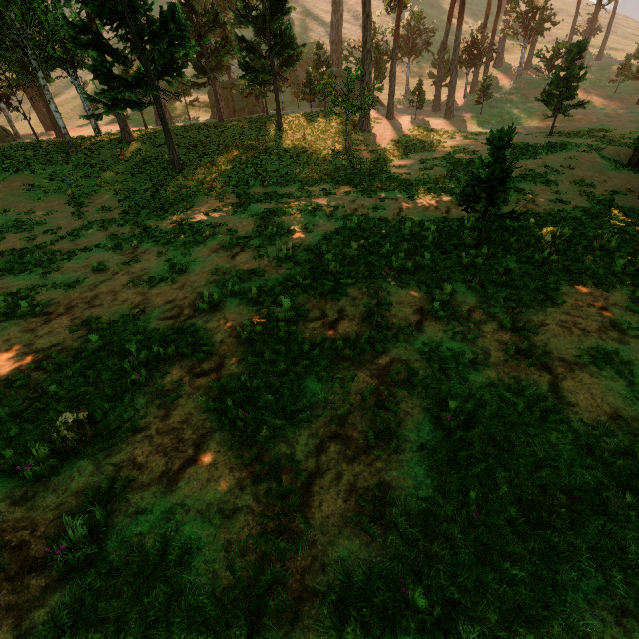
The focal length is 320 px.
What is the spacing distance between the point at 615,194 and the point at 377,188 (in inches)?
441

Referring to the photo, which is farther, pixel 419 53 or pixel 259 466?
pixel 419 53

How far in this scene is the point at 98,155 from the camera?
874 inches

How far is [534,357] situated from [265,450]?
5678mm

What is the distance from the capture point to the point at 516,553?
377 centimetres

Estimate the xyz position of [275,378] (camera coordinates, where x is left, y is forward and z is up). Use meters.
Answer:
(0.93, 6.66, -1.24)

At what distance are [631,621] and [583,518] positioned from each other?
3.21 ft

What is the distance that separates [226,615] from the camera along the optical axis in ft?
11.6

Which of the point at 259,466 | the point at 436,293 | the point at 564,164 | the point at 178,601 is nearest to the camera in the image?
the point at 178,601

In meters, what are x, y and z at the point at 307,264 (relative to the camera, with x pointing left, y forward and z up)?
(0.44, 11.14, 1.93)

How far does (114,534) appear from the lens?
4496mm

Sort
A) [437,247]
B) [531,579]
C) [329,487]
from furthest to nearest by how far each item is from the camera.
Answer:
[437,247] → [329,487] → [531,579]

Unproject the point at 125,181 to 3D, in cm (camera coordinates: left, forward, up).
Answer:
(1228, 2020, 874)

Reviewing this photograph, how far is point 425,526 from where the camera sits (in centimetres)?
416

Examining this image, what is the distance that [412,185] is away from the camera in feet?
58.3

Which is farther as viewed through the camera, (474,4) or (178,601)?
(474,4)

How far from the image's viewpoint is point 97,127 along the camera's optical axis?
25.7 m

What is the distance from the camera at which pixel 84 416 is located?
18.9ft

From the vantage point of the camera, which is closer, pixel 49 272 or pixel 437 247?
pixel 437 247

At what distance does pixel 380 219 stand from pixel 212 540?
1286 cm

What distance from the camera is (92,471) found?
5.35 meters

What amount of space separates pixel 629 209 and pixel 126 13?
85.5 ft

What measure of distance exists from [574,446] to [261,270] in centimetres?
921
